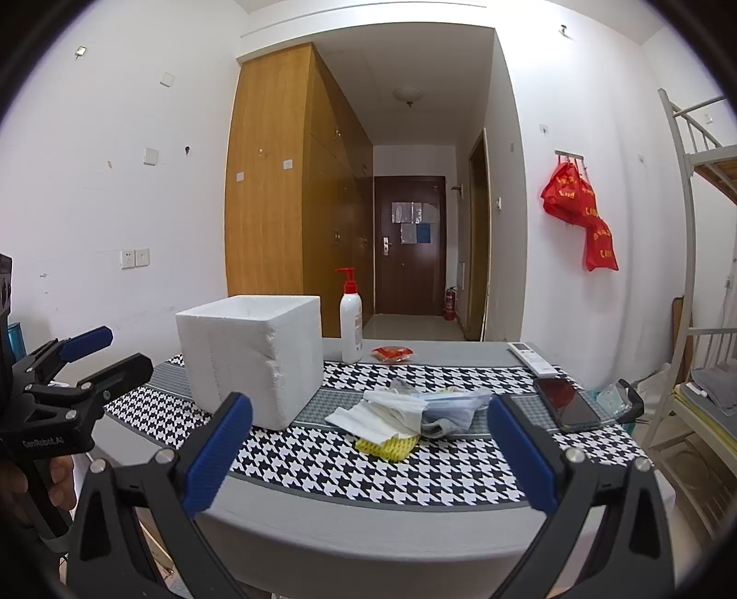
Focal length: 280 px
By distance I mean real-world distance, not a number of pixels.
Between point 452,82 and point 431,543, the distance is 2.87 m.
The camera sees point 431,543 at a depth of 0.18 m.
Point 447,273 lies at a distance from point 480,270 of about 1.19 m.
The camera depth at point 480,270 is 2.76 m.
A straight line from point 468,94 to point 337,289 would be 2.27 m long.
Point 468,94 sits 1.96 m from the camera.
The z-distance from the camera to point 337,289 is 2.37 m.
The extra depth of point 447,273 over point 452,82 is 2.13 m.
